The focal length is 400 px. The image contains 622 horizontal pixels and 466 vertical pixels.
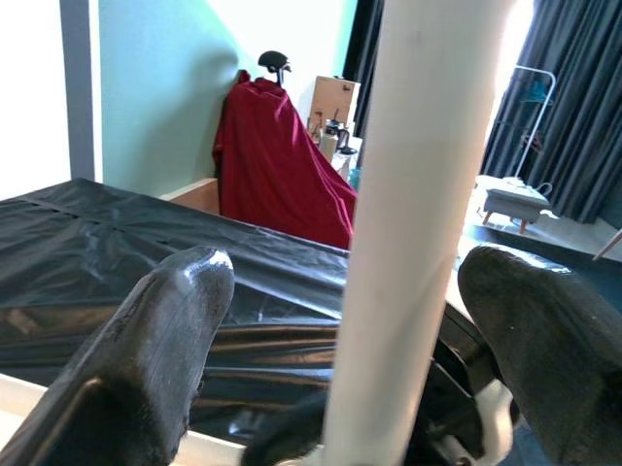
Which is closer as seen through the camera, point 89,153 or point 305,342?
point 305,342

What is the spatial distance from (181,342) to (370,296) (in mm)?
43

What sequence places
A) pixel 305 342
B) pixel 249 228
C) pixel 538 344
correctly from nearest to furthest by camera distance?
pixel 538 344 → pixel 305 342 → pixel 249 228

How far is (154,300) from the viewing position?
69 mm

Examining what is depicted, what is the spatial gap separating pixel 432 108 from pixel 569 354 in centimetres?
5.1

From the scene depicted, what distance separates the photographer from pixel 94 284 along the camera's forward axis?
51.4cm

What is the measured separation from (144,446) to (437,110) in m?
0.08

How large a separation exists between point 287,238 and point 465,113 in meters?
0.68

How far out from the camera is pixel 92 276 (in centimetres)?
53.2

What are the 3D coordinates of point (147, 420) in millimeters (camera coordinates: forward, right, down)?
(61, -26, 29)

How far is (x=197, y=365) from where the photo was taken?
0.265 feet

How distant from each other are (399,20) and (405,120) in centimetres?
1.9

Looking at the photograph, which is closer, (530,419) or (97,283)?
(530,419)

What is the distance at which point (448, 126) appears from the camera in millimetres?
79

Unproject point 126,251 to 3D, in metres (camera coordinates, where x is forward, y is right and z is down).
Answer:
(0.607, -0.295, 0.030)

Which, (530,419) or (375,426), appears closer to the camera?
(530,419)

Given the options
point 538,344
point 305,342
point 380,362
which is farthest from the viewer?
point 305,342

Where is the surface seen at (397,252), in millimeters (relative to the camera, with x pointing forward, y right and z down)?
(88, 18, 5)

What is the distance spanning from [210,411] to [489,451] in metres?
0.26

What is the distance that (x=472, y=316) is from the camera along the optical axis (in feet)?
0.31

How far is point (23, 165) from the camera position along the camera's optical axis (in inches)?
29.34

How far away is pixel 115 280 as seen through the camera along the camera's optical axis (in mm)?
534

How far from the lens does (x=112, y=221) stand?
70.0cm
